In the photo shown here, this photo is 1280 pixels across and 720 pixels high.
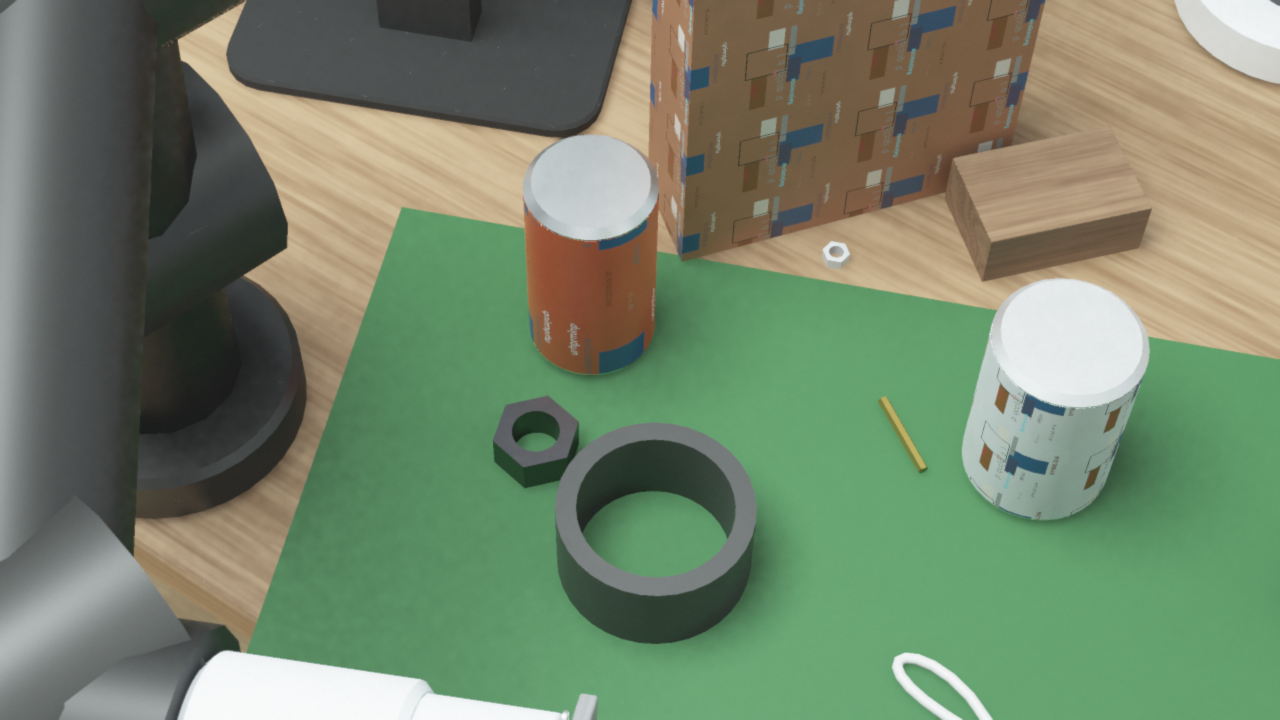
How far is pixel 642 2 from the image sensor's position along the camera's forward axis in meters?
1.286

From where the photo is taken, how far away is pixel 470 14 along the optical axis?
1235mm

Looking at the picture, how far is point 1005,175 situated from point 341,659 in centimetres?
43.7

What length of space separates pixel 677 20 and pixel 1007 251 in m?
0.231

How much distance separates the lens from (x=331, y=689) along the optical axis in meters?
0.685

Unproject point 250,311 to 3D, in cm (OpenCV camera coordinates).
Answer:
(-19.9, -2.5, 110.9)

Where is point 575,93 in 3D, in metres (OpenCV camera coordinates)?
(-0.037, -0.151, 1.231)

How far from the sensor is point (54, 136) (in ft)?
2.493

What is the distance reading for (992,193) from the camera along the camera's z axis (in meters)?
1.160

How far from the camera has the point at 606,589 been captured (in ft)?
3.315

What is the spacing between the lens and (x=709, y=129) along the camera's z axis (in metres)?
1.090

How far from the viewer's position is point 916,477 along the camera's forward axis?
1099 millimetres

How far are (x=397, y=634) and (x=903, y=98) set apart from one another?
376 mm

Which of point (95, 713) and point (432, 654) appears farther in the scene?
point (432, 654)

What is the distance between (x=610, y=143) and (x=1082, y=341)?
0.246 meters

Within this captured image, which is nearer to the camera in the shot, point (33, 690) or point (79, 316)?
point (33, 690)
